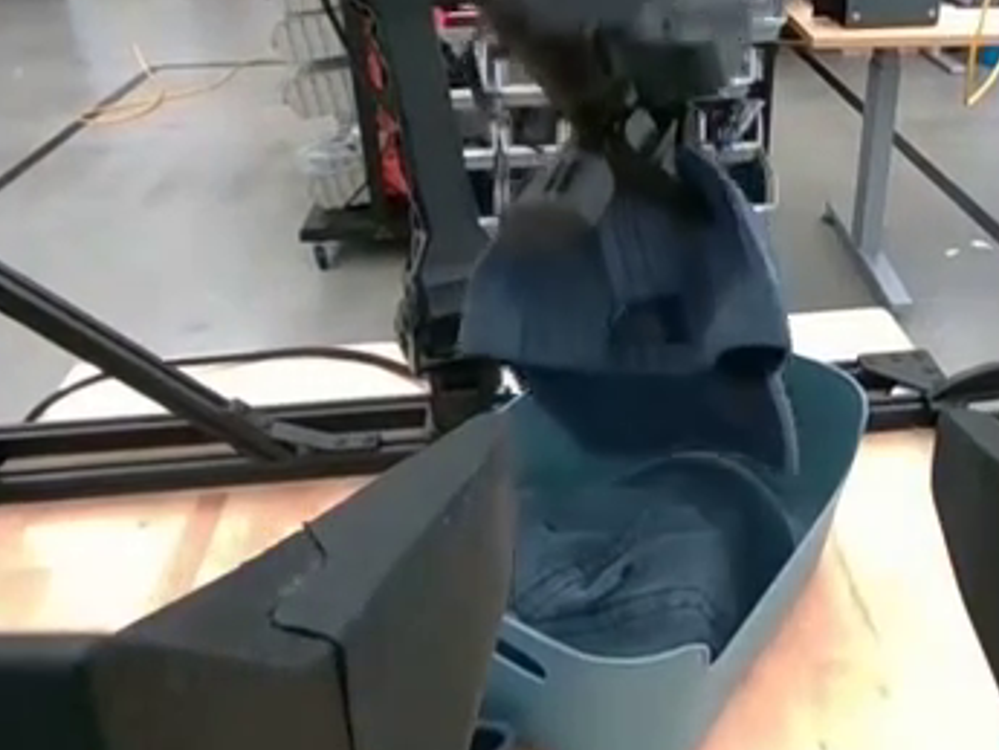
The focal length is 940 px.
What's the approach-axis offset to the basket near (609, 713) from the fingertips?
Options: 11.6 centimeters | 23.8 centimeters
23.8 centimeters
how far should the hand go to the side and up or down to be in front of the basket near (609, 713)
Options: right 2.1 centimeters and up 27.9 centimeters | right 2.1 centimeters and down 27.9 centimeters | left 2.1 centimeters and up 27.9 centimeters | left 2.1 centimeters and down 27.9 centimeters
left 2.1 centimeters and down 27.9 centimeters
